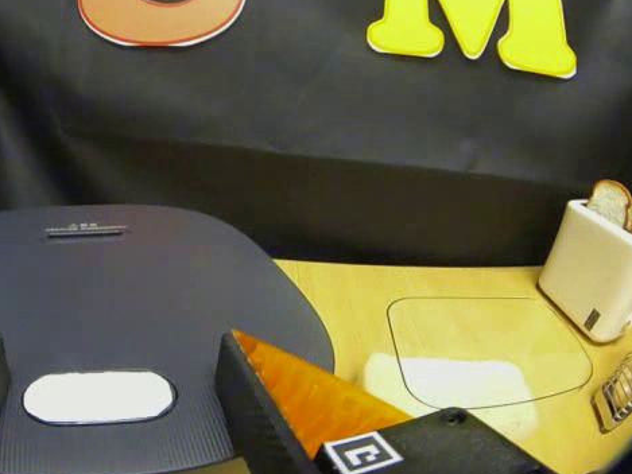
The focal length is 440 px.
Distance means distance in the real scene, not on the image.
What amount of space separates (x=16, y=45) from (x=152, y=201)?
36.2 cm

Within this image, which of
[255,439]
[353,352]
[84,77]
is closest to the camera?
[255,439]

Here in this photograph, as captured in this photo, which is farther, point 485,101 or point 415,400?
point 485,101

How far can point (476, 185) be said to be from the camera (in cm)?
59.5

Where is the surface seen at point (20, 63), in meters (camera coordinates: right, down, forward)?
(-0.431, -0.302, 0.481)

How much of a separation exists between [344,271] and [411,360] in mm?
257

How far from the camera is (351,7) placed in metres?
0.501

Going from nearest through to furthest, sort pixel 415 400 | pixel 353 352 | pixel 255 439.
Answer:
pixel 255 439
pixel 415 400
pixel 353 352

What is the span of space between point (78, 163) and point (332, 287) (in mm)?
430

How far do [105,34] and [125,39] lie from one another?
1.36 inches

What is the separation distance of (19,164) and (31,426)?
0.645 m

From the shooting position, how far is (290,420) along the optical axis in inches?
4.10

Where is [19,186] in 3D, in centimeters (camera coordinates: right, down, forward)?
(-48.9, -8.8, 58.2)

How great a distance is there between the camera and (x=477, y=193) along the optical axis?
1.980 ft

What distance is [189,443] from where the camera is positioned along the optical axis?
12.2 centimetres

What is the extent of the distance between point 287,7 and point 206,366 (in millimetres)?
525

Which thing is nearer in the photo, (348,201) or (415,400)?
(415,400)

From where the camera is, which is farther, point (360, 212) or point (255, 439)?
point (360, 212)

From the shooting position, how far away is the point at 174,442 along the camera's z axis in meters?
0.121

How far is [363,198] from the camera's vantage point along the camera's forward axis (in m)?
0.604

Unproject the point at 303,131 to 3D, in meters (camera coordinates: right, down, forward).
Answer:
(-0.012, -0.156, 0.557)

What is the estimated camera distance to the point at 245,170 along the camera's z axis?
1.892ft

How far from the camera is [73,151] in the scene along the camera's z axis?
1.803 feet
